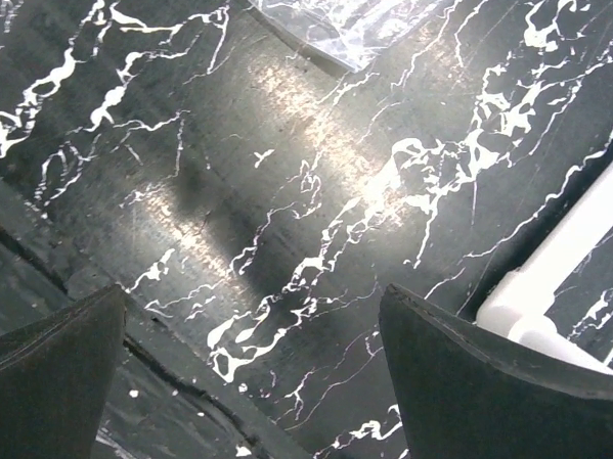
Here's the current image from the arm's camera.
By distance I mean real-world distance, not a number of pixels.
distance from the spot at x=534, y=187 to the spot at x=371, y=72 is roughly 5.7 inches
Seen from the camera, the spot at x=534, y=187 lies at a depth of 13.1 inches.
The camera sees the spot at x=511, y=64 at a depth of 12.2 inches.
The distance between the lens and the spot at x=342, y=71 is 11.4 inches.
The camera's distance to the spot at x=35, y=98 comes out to 10.2 inches.
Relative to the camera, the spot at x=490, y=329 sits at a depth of 12.6 inches.
